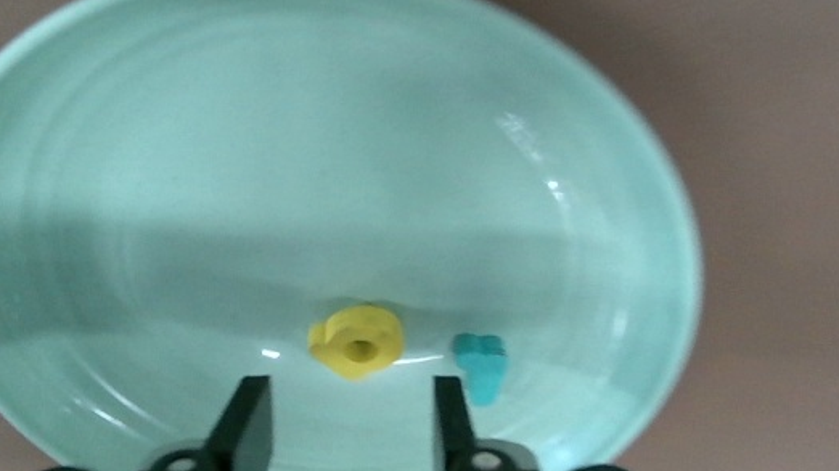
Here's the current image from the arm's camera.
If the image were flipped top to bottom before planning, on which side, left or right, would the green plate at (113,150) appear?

left

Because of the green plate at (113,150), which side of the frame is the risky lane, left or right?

left

